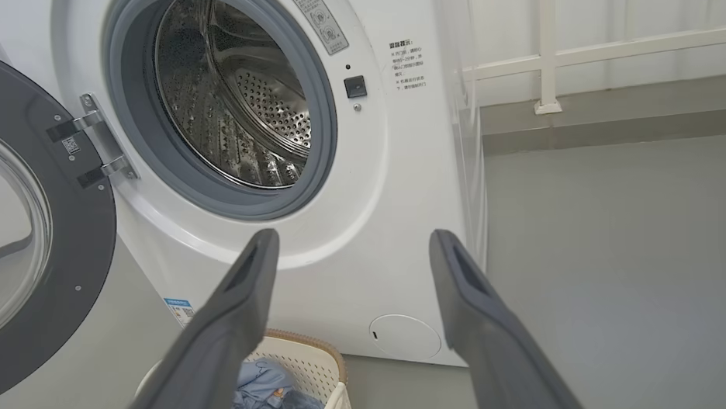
1. how far is it the surface at 207,32 to the surface at 485,39
Tell me briefly.
Straight line: 738 mm.
2. Judging from the image, how far is the surface at 152,255 from the surface at 695,95? Tell me briefly.
I get 1341 mm.
3. What is the distance between the surface at 154,1 and the surface at 215,320, measured point to point? Tell me briefly.
Looks like 459 mm.
4. Is the surface at 215,320 further back in the scene than the surface at 173,302?
No
5. Compare the depth of the surface at 154,1 and the surface at 695,95; which is closer to the camera? Tell me briefly.
Looks like the surface at 154,1.
6. For this photo, is the surface at 152,255 or the surface at 485,39 closer to the camera? Tell me briefly.
The surface at 152,255, I think.
7. Report the depth value at the surface at 207,32. Tell me briefly.
Roughly 678 mm from the viewpoint.
